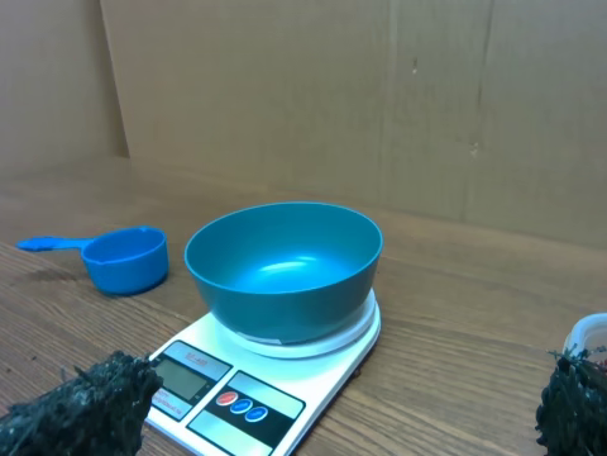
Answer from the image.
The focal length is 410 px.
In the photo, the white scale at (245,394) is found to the left of the gripper.
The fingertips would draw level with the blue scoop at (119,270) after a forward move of 12.0 inches.
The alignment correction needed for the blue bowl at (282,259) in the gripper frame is 3.0 inches to the left and 5.5 inches down.
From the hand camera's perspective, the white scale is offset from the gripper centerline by 6.7 inches down.
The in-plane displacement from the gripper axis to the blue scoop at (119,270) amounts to 9.9 inches to the left and 6.0 inches down.
